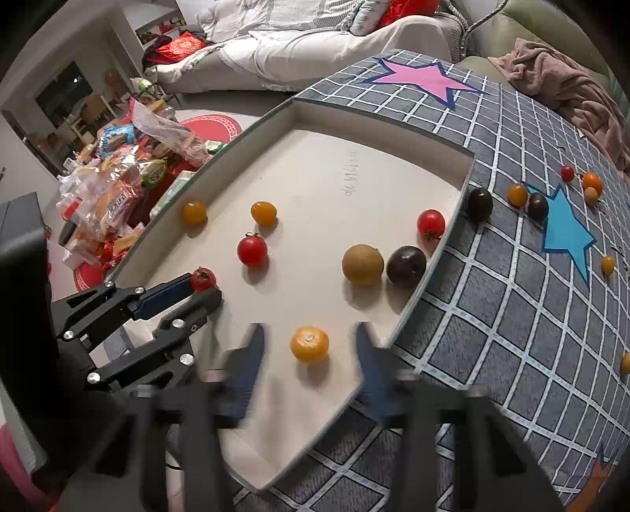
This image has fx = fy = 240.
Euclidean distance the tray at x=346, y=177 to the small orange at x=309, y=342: 14.6 cm
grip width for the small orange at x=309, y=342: 2.0 cm
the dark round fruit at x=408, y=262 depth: 13.8 cm
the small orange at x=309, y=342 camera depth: 12.3 cm
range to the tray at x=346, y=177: 20.1 cm
